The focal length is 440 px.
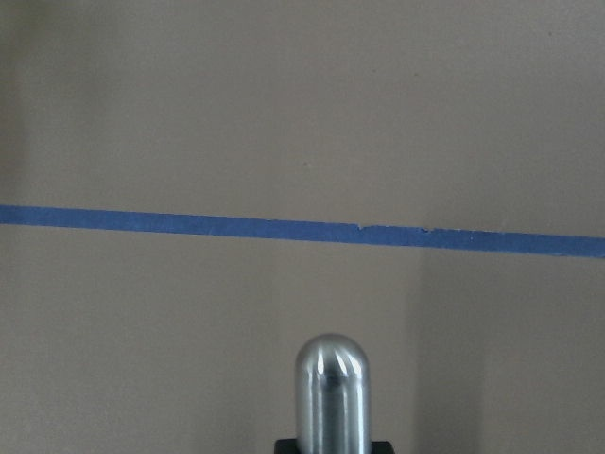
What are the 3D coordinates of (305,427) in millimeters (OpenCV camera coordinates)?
(1, 68, 152)

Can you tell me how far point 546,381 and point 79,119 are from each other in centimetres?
26.9

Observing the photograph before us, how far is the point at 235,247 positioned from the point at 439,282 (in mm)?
102

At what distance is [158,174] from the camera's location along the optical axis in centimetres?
22.7

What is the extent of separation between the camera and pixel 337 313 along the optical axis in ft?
0.72

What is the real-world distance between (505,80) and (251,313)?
0.17 meters

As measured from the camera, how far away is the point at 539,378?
211 millimetres

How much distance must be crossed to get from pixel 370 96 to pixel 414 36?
3.7 cm

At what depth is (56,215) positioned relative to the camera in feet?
0.75

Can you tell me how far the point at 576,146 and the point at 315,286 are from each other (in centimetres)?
14.5

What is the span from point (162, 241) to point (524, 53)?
204 mm

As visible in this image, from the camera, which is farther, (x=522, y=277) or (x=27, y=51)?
(x=27, y=51)

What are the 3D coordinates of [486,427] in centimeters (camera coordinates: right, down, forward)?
(8.8, 9.6, 21.1)

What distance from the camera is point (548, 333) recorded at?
21.1 centimetres

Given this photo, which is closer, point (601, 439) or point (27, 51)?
point (601, 439)

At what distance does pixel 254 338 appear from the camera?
221mm

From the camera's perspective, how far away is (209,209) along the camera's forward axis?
224 millimetres

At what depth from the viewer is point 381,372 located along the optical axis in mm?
216

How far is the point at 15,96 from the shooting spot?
0.23 m

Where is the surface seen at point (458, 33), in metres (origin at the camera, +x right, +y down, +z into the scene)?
(0.078, -0.098, 0.219)
